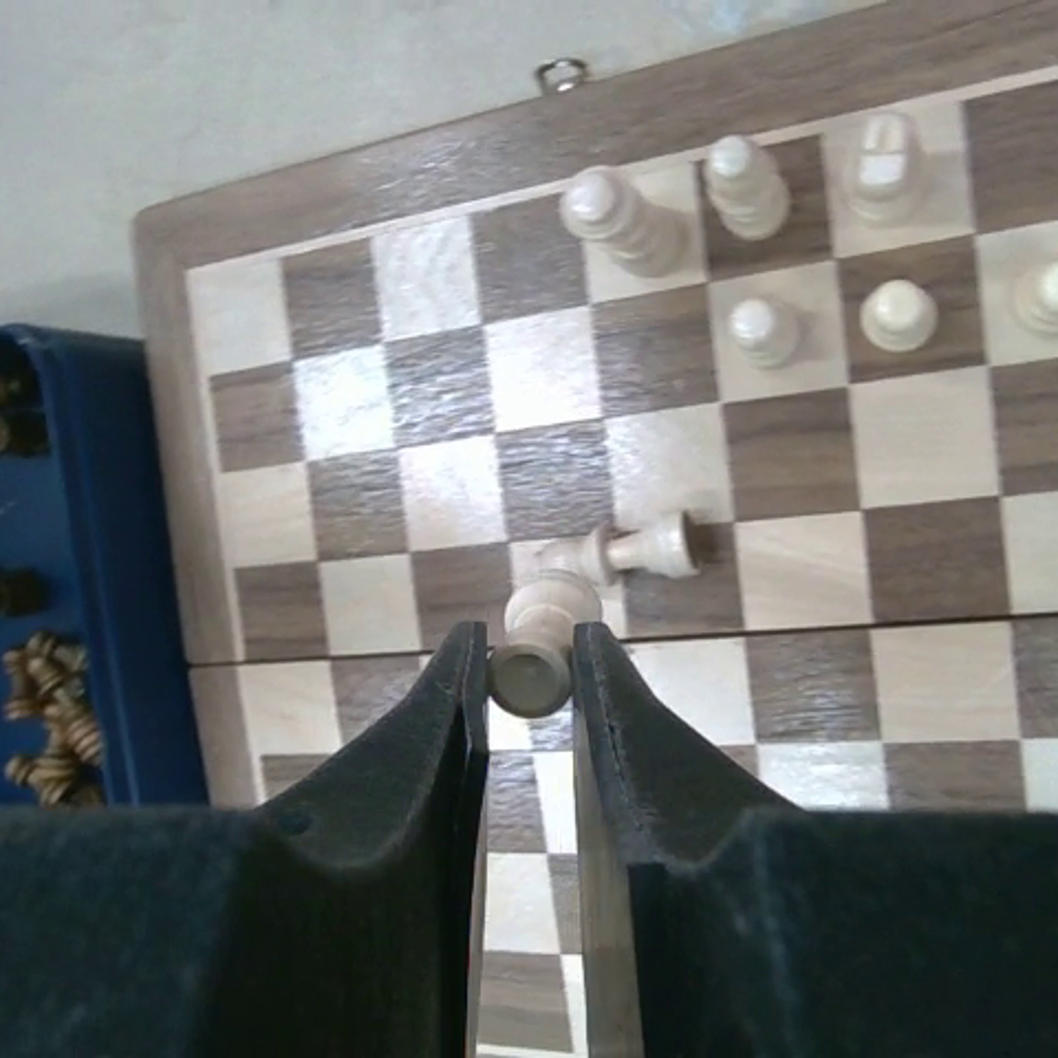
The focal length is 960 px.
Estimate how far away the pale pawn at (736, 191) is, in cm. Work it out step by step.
True span ~ 1.5 cm
Opposite edges: (710, 204), (779, 173)
Span in the image = sqrt((779 - 710)**2 + (204 - 173)**2) = 76 px
Distance from the camera = focal length * true span / span in the image = 960 * 1.5 / 76 = 18.9 cm
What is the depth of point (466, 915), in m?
0.09
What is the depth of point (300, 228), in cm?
27.5
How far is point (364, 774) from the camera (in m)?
0.09
